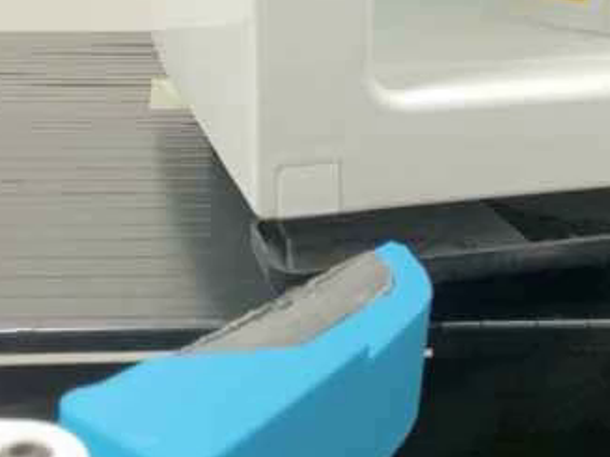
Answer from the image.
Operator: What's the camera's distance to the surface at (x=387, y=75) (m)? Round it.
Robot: 0.27
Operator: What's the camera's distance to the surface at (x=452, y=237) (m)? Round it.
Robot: 0.28
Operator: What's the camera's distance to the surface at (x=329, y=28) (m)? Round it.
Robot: 0.24
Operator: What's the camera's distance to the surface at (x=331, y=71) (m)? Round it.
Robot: 0.24
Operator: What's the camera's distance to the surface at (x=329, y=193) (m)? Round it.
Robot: 0.26
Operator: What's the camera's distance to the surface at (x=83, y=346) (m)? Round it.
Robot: 0.29
